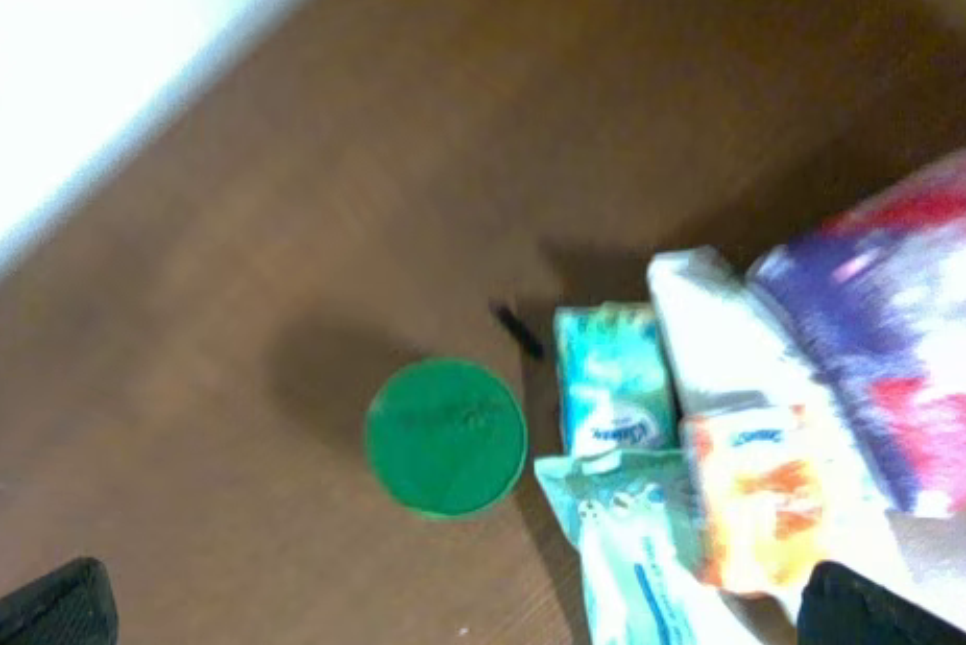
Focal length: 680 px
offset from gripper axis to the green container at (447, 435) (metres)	left by 0.002, down by 0.071
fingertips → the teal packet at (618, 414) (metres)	0.236
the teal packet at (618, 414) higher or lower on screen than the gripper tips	higher
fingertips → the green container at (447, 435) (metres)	0.174
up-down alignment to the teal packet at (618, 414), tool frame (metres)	down by 0.088
